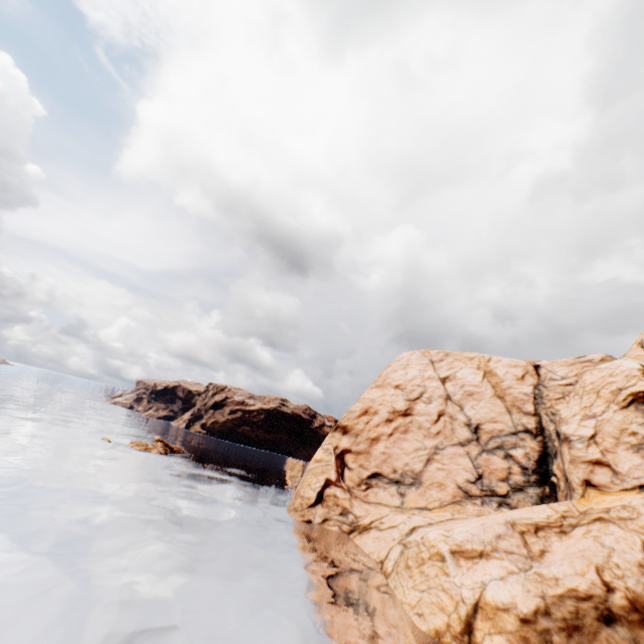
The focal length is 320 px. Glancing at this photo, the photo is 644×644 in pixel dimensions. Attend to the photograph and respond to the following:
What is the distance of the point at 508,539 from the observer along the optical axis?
71.0ft

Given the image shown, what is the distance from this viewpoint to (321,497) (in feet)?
122

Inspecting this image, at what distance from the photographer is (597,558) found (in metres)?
18.1

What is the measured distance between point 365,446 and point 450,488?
40.2 feet

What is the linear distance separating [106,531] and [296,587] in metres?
13.2

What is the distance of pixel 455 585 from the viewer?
778 inches

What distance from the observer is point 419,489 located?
40.7 meters

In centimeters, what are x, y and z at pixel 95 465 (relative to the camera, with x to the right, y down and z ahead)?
(-2548, 1610, 3616)

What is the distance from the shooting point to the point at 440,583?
2038cm

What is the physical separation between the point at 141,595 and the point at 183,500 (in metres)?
17.0

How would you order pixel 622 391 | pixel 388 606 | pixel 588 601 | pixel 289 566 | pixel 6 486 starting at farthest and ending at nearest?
pixel 622 391 → pixel 6 486 → pixel 289 566 → pixel 388 606 → pixel 588 601

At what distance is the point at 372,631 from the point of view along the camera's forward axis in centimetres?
1778

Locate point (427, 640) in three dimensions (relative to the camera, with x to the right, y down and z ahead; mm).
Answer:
(5965, 18066, 18266)

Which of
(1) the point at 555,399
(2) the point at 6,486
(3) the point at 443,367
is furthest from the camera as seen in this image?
(3) the point at 443,367

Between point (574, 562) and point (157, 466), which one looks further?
point (157, 466)

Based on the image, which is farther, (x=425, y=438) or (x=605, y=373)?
(x=425, y=438)

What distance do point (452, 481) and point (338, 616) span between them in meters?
26.1

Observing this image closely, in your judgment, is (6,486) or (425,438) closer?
(6,486)

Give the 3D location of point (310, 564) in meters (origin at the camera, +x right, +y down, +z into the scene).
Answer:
(-0.88, 18.43, 24.52)

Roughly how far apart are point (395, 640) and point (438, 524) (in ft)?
44.7

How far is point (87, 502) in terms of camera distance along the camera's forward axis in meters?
25.6

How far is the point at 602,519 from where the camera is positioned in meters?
21.0

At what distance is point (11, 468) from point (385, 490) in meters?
39.7
